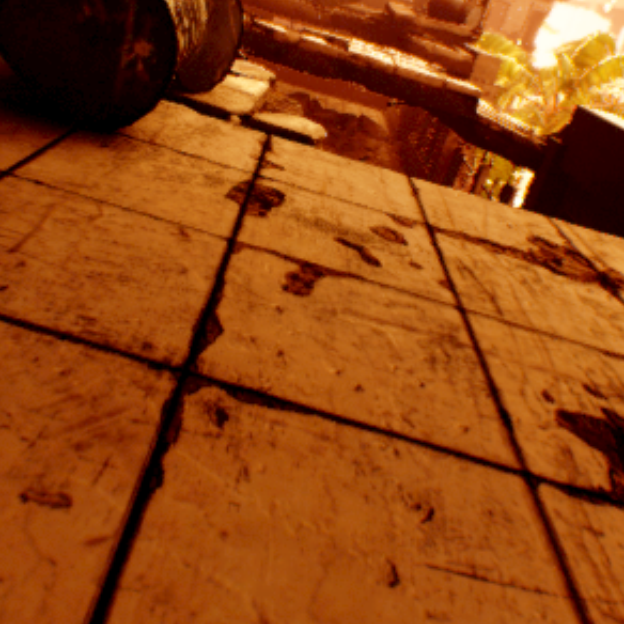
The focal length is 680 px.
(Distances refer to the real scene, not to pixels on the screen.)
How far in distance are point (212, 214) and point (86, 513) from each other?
0.99 meters

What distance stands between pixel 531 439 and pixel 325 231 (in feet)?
2.56

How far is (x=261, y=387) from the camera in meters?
1.14

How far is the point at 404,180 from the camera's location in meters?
2.55

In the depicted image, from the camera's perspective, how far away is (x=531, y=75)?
20.5 m

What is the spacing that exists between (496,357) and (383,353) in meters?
0.28

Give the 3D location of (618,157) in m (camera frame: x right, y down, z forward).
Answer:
(2.74, -1.43, 6.22)

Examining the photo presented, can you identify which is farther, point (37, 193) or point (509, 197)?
point (509, 197)

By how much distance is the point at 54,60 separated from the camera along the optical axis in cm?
186

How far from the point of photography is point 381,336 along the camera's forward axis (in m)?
1.42

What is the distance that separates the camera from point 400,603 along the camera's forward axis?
872mm

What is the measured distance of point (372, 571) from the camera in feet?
2.95

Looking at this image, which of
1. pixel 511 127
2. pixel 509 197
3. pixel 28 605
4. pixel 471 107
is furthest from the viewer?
pixel 509 197

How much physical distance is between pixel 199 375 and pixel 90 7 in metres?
1.26

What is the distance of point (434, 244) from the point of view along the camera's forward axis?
2.01 metres

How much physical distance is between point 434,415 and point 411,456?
0.45 ft

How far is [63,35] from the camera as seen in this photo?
1823 mm

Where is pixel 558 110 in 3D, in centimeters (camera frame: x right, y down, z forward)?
(743, -618, 2051)

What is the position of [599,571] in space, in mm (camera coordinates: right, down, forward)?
(377, 330, 1036)

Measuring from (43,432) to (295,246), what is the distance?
896 mm

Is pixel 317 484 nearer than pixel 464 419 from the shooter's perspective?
Yes

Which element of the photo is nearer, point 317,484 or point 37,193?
point 317,484

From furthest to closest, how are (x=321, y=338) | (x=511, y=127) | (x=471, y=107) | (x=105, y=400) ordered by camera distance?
(x=511, y=127)
(x=471, y=107)
(x=321, y=338)
(x=105, y=400)
